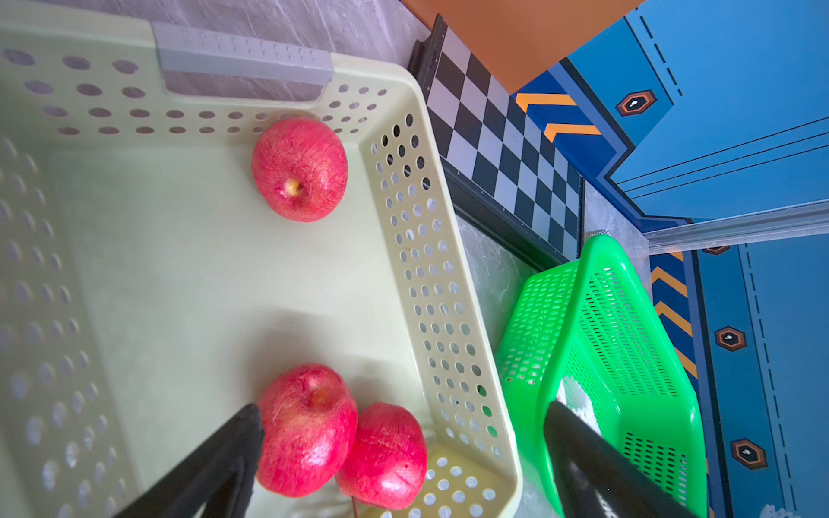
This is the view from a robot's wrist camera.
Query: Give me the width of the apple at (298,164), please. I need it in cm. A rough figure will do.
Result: 6
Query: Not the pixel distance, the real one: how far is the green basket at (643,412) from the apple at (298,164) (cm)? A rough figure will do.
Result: 59
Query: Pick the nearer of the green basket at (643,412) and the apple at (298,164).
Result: apple
